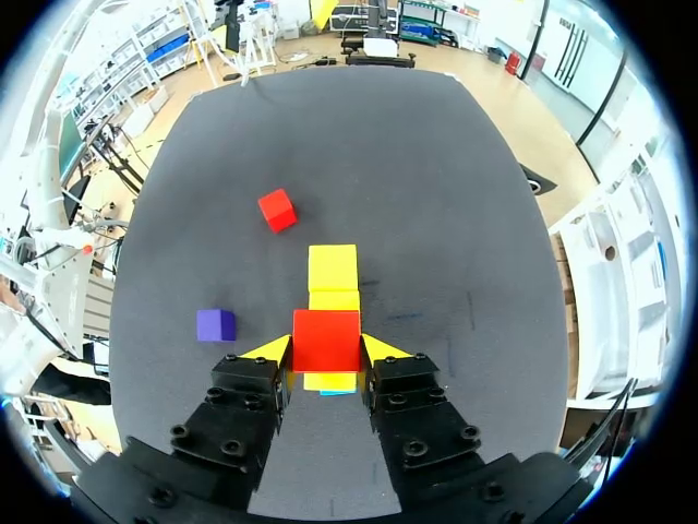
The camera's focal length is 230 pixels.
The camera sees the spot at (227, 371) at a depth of 6.9 centimeters.
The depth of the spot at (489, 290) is 21.6 centimeters.
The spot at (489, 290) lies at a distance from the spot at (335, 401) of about 20.2 centimeters.
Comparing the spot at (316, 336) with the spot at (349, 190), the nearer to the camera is the spot at (316, 336).
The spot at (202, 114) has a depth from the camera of 37.0 centimeters.
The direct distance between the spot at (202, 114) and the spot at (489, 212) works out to 56.0 centimeters.
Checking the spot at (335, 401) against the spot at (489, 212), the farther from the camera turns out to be the spot at (489, 212).
